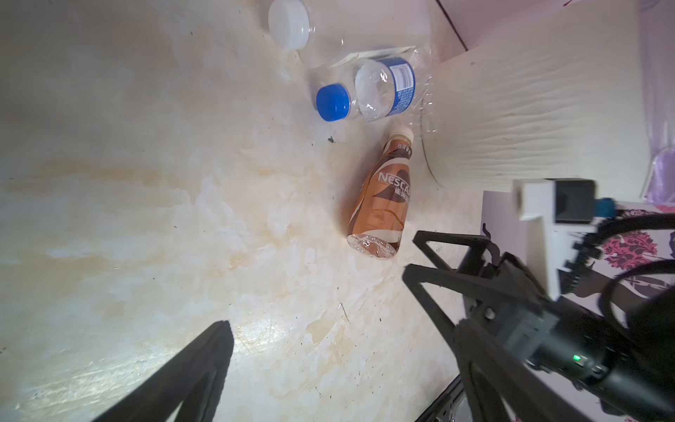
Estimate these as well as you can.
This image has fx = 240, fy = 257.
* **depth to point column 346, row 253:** 28.3 centimeters
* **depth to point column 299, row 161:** 23.1 centimeters
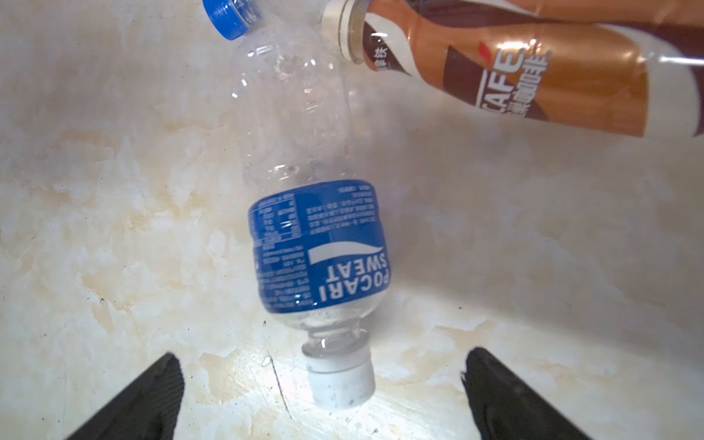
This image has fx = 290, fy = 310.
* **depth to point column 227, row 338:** 19.0 centimeters
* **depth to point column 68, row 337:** 21.7 centimeters
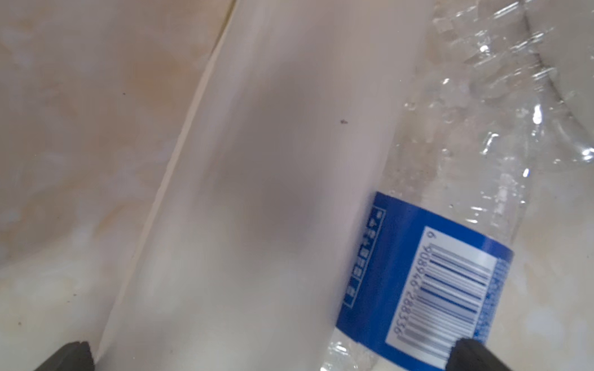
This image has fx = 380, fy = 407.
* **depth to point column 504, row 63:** 19.2 centimeters
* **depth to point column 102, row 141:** 13.2 centimeters
